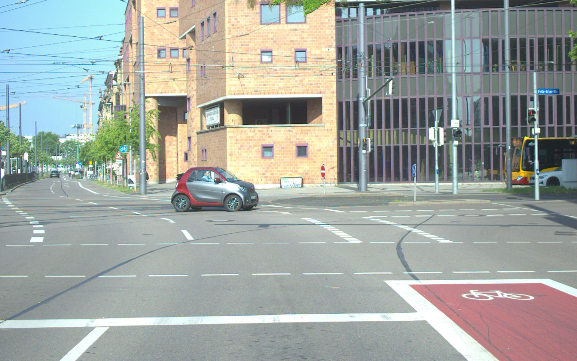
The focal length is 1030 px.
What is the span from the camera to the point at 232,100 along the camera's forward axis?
74811 millimetres

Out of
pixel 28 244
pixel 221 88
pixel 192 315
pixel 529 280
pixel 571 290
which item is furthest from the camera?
pixel 221 88

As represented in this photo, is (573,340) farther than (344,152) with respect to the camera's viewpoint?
No

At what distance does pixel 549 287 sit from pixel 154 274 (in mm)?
5361

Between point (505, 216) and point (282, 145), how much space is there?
143 ft

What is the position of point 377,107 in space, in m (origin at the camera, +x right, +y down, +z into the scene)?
(5.67, -4.29, 63.97)

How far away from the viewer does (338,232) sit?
23.1m

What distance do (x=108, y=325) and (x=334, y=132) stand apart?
206ft

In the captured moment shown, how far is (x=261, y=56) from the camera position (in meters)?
72.3

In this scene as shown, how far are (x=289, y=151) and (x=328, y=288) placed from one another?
196 ft

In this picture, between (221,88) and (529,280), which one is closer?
(529,280)

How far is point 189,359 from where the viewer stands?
26.3ft

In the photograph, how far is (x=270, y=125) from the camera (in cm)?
7237

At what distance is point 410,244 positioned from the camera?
66.0ft

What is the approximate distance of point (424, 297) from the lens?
11755 millimetres

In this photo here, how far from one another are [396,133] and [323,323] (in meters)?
64.2

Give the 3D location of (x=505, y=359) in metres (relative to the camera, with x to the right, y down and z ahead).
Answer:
(1.70, 1.42, 8.02)

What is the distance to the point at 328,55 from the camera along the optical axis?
72142 millimetres

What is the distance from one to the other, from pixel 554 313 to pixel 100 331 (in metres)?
4.67

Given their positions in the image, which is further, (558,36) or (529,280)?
(558,36)

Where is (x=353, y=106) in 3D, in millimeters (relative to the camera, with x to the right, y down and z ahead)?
(4713, -4886, 72617)

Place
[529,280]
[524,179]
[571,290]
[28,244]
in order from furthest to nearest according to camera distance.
[524,179]
[28,244]
[529,280]
[571,290]

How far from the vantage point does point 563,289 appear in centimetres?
1259
